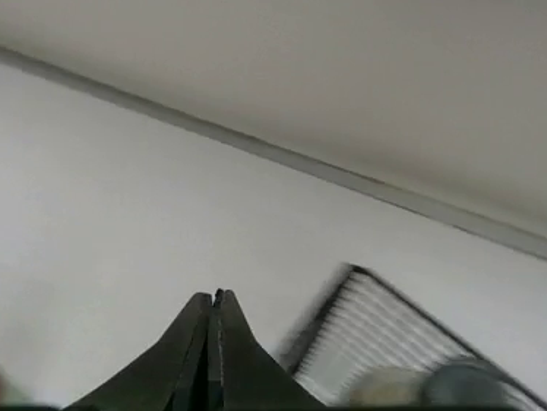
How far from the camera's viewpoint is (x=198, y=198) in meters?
0.576

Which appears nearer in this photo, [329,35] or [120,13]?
[329,35]

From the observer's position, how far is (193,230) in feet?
1.823

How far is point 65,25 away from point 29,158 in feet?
0.465

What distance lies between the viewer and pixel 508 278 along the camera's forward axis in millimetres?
566

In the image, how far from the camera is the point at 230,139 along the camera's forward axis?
62.0 cm

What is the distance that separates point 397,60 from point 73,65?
35.6cm

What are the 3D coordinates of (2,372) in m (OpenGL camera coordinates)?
(-0.228, -0.140, -0.464)

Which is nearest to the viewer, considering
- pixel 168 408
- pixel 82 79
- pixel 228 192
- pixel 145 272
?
pixel 168 408

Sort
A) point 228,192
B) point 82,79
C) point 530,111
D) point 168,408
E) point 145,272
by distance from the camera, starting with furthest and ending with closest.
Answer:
1. point 82,79
2. point 228,192
3. point 145,272
4. point 530,111
5. point 168,408

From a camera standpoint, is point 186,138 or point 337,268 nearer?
point 337,268

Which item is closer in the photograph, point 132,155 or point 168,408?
point 168,408

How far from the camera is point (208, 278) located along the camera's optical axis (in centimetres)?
53.1

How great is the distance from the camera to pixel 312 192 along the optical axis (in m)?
0.594

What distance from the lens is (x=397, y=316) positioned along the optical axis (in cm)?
53.2

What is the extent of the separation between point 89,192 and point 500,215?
1.355 ft

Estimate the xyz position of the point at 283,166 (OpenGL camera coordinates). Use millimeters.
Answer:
(9, 41, -608)

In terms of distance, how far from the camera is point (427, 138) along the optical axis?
549mm

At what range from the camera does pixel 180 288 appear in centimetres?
52.2

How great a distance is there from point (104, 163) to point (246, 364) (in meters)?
0.525

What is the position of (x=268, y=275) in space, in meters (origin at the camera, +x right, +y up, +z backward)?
(-0.006, -0.066, -0.539)

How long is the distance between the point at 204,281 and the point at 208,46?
22.0cm

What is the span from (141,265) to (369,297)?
213 mm
